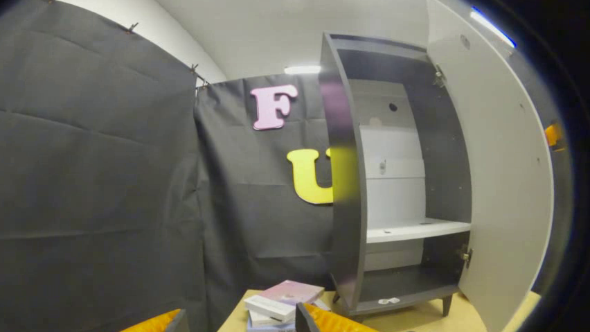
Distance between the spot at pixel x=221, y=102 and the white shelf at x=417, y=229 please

They're about 1351 mm apart.

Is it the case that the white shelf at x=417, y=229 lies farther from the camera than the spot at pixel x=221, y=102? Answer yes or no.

no

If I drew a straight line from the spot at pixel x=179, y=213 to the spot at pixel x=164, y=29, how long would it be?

It comes to 2168 mm.

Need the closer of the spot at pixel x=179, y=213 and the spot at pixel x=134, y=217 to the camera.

The spot at pixel x=134, y=217 is closest.

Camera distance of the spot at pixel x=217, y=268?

Around 997 mm.

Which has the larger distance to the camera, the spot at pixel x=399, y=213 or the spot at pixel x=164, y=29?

The spot at pixel x=164, y=29 is farther.

